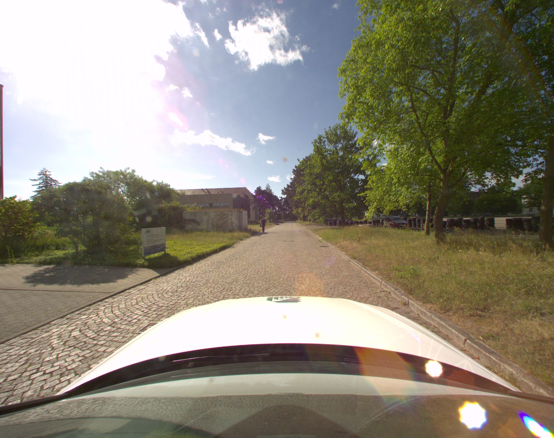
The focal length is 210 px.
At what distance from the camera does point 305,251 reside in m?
9.94

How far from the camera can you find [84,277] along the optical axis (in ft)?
18.3

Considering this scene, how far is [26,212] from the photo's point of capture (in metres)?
9.87

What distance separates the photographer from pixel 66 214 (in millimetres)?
7599

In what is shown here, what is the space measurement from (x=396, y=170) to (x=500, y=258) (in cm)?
328

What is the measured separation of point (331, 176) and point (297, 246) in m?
13.1

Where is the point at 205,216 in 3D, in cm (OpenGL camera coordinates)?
(-802, 17, -2213)

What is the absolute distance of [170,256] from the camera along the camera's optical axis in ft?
26.0

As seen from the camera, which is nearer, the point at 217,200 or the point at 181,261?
the point at 181,261

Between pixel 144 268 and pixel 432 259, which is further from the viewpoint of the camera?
pixel 144 268

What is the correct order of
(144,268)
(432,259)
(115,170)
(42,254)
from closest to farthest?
(432,259) < (144,268) < (42,254) < (115,170)

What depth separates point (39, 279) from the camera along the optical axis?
525cm

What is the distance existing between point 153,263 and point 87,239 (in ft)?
13.0

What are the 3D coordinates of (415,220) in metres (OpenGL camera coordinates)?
(16.13, -0.29, -24.88)

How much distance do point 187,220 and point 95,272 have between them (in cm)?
1679

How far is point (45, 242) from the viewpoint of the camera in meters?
9.54

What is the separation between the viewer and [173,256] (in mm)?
7887

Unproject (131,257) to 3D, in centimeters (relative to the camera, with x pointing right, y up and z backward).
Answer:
(-559, -146, -775)

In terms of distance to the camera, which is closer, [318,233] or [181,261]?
[181,261]

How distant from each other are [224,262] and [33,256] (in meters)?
6.98

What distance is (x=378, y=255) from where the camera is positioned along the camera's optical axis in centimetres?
668

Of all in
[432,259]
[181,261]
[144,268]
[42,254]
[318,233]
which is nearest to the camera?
[432,259]

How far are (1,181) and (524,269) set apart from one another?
81.7ft
